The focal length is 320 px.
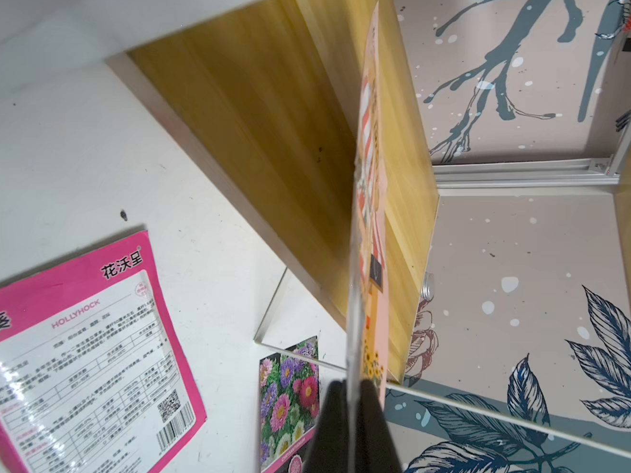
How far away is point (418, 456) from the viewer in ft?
2.036

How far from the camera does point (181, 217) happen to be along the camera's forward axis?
11.07 inches

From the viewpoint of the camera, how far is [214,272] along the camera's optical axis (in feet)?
1.031

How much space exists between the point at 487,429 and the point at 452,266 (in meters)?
0.284

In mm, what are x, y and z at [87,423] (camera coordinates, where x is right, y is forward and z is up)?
(-146, 238, -113)

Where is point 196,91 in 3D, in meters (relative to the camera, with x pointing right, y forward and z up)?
(-0.036, 0.101, 0.042)

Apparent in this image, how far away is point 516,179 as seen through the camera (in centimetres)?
64.7

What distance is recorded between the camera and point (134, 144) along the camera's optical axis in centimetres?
24.6

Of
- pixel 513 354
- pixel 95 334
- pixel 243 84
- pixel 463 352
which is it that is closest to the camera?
pixel 243 84

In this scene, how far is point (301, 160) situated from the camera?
14.4cm

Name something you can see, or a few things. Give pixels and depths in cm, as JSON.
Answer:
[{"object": "worktop", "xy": [47, 152], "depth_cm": 20.7}, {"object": "pink packet", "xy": [68, 367], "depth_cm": 22.6}]

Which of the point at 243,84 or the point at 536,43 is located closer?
the point at 243,84

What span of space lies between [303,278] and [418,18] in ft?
1.488

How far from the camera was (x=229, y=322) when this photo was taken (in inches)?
13.15

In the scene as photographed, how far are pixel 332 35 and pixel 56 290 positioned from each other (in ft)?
0.703

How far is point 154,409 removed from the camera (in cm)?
27.5

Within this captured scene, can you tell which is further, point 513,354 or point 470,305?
point 470,305

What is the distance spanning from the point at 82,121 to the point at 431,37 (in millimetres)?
464
